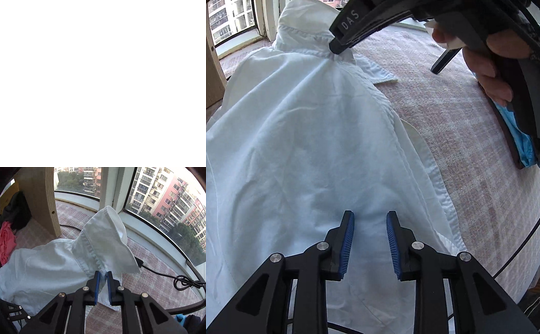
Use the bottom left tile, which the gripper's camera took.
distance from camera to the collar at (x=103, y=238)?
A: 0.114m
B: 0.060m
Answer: A
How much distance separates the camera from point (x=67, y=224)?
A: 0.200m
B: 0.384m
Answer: A
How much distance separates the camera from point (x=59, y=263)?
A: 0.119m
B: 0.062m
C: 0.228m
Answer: A
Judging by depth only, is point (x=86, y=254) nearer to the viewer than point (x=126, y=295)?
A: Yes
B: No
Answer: B
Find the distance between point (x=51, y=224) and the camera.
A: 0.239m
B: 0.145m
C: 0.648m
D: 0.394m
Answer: B
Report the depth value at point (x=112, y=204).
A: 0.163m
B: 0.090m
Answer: A
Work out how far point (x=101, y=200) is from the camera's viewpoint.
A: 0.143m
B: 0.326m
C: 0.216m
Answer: A
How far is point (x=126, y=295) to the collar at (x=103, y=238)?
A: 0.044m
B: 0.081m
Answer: B
